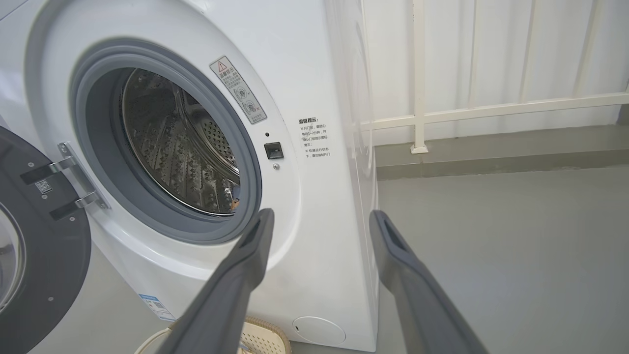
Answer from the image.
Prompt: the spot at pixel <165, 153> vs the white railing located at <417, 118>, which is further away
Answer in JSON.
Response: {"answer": "white railing located at <417, 118>"}

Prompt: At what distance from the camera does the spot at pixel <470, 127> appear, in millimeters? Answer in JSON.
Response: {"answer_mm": 976}

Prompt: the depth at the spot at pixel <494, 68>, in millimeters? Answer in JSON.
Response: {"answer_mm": 807}

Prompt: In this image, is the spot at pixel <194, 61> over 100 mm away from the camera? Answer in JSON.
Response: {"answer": true}

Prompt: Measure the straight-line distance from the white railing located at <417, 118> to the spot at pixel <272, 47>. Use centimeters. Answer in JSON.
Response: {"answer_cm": 83.0}

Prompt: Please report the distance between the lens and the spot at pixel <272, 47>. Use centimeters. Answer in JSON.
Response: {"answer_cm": 22.3}

